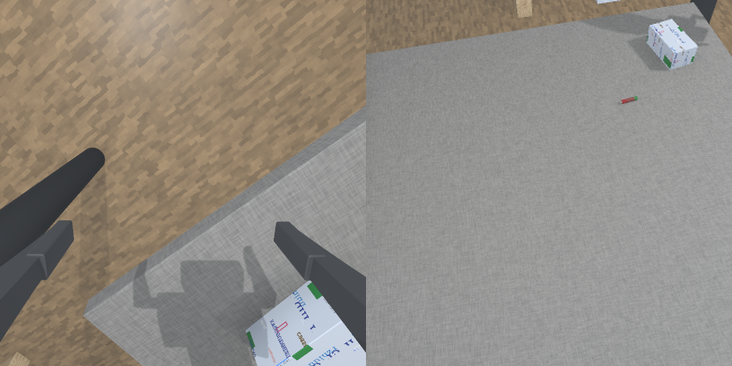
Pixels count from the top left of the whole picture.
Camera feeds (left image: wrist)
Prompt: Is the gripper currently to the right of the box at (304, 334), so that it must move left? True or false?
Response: False

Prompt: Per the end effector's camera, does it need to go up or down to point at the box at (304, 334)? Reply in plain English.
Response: In my own camera frame, to point at the box at (304, 334) I have to go down.

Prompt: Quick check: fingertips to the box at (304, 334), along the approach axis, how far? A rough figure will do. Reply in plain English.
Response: For the fingertips to be even with the box at (304, 334), the arm must advance 3 in.

